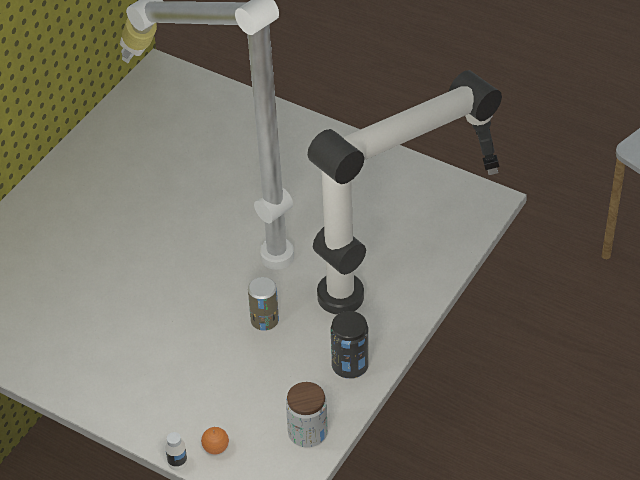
Measured point to point, the can at column 263, row 303 and the jar at column 306, row 414 are thirty-four centimetres apart.
The distance from the camera to the point at column 482, row 119 is three hundred sixty-four centimetres.
From the lens, the point at column 153, row 26 is about three hundred sixty-seven centimetres away.
Measured point to point, the bottle at column 176, row 451 and the point at column 333, row 358 are forty-two centimetres apart.
The jar at column 306, row 414 has a depth from the camera of three hundred thirty-eight centimetres.
The straight-line distance between the point at column 53, row 360 and the point at column 586, row 97 is two hundred forty-eight centimetres.
Depth-wise, of the point at column 586, row 97 and the bottle at column 176, row 451, the nearer is the bottle at column 176, row 451.
The real-world distance between the point at column 482, row 119 and the point at column 495, row 97 is approximately six centimetres.
